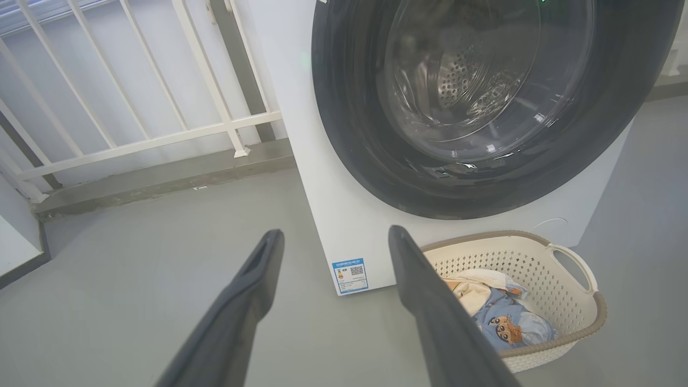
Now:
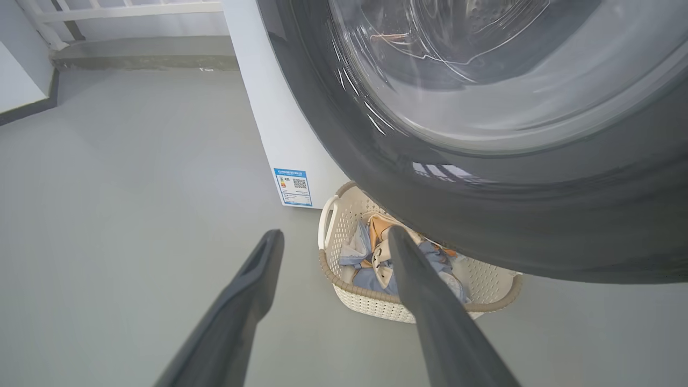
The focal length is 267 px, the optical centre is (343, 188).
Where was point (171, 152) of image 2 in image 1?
[196, 278]
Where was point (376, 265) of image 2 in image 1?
hidden
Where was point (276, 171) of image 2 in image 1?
[334, 265]
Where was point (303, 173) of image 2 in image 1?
[360, 260]
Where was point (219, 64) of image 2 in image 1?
[213, 179]
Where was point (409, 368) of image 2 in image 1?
out of view
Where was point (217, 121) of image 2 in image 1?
[231, 233]
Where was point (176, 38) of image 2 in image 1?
[163, 166]
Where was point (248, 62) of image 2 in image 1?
[311, 176]
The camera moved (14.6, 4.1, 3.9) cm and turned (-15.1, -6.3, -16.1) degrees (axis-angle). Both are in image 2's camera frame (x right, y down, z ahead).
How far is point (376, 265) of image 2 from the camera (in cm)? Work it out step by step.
Match in image 1: hidden, so can't triangulate
Depth ≈ 43.0 cm
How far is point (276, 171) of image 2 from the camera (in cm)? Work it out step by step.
Match in image 1: (334, 265)
Lens distortion: small
Corrected for the turn = (334, 265) rotated by (15.1, 6.3, 16.1) degrees = (352, 192)
Disparity in x = 352 − 276 = 76 px
Pixels from centre = 352 − 343 = 9 px
Depth = (focal length × move right − pixels from centre × move ahead) / disparity = (267 × 14.6 − 9 × 3.9) / 76 = (3898.2 − 35.1) / 76 = 3863.1 / 76 = 50.8 cm
